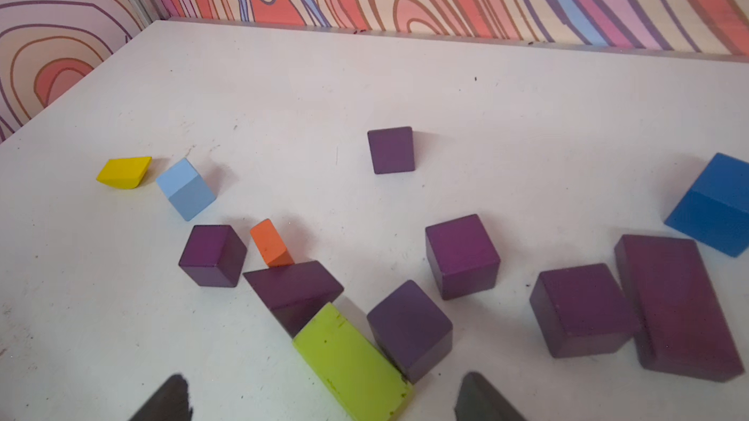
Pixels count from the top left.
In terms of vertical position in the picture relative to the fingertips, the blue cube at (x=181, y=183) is further up.
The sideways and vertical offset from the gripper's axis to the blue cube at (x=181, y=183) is 114 millimeters left and 35 millimeters down.
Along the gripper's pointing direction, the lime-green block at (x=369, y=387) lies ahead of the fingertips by 54 millimeters.
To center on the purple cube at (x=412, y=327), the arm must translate right.
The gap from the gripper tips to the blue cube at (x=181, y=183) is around 228 millimeters.
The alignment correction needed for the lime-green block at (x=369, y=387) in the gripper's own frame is 22 millimeters right and 71 millimeters down.
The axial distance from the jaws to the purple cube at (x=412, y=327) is 65 millimeters.
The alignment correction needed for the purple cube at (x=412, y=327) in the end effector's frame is 42 millimeters right and 45 millimeters down.
